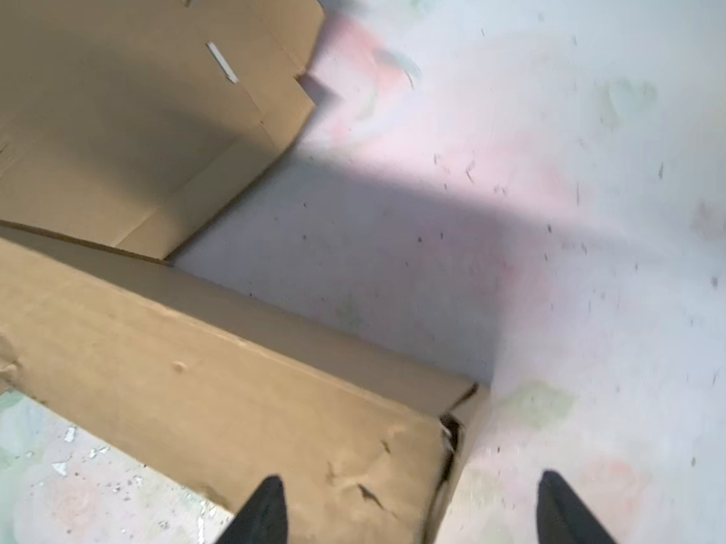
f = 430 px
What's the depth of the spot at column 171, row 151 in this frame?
approximately 419 millimeters
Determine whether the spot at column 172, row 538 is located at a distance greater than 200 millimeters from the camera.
yep
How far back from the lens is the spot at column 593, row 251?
approximately 291 millimeters
